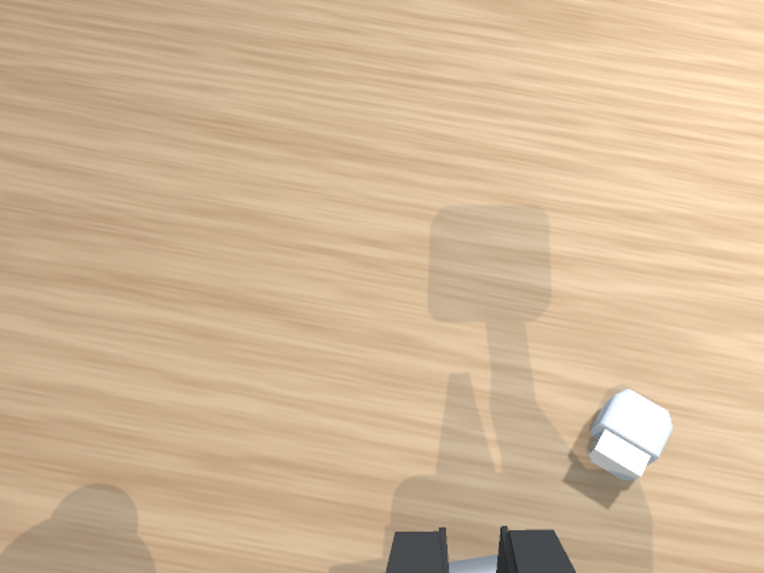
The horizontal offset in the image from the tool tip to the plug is 7.9 cm to the right.
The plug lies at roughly 26.1 cm from the camera.
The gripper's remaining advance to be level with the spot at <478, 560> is 9.0 cm.
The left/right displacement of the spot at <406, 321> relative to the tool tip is 0.9 cm to the left.
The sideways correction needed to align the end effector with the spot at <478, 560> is 1.6 cm to the right.
